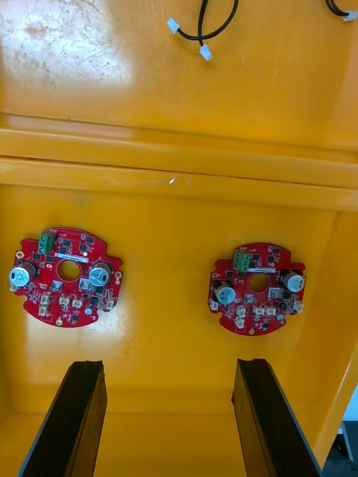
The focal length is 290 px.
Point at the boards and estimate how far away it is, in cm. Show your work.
Pixel: (74, 298)
Endpoints: (14, 261), (119, 293)
Span in pixels = sqrt((119 - 14)**2 + (293 - 261)**2) = 110 px
Real span ~ 9.3 cm
Distance from the camera = focal length * real span / span in pixels = 290 * 9.3 / 110 = 24.5 cm
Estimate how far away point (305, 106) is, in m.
0.225
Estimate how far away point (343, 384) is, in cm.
25.4
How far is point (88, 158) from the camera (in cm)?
16.6
